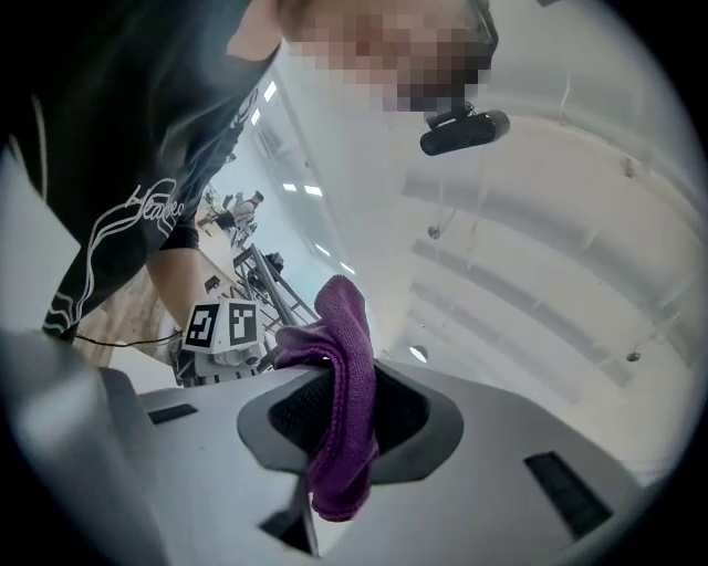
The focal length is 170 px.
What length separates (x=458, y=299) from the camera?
388.4 cm

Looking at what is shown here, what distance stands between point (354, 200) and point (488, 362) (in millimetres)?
5679

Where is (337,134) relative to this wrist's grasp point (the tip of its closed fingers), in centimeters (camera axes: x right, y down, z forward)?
(-23.3, -209.3, 181.0)

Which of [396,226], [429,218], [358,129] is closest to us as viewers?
[358,129]

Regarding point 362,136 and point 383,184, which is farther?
point 383,184

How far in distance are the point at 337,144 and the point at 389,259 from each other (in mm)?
2799

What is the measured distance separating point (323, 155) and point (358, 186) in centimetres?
77.5

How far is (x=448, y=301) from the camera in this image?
13.937 feet

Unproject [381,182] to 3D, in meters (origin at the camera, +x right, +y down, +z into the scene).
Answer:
(0.463, -1.697, 2.704)

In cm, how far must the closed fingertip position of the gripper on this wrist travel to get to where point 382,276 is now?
432.9

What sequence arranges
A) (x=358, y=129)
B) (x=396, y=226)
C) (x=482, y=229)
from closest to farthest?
1. (x=358, y=129)
2. (x=482, y=229)
3. (x=396, y=226)

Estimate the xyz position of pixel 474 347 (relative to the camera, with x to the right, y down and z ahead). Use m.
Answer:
(3.552, 2.069, 4.151)

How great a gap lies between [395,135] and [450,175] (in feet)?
3.528

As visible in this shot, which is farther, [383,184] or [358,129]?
[383,184]

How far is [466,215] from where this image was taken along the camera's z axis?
2.320 m

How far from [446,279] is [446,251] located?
807mm

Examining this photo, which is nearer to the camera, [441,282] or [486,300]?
[486,300]

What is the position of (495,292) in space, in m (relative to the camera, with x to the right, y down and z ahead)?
(2.770, 0.276, 2.727)

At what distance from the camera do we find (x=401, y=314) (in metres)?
6.284

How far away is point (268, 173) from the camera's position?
544.8cm

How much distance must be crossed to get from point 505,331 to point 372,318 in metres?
3.792

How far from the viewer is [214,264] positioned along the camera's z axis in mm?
1074

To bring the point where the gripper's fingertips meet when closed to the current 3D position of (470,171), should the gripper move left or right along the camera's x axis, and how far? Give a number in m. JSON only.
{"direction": "right", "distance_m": 1.623}

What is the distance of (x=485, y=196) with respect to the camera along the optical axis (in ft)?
6.207

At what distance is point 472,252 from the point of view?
2.825 meters

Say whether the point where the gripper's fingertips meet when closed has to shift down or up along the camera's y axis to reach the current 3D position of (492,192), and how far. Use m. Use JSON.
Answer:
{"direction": "up", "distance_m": 1.244}

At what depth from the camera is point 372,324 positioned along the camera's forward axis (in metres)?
5.614
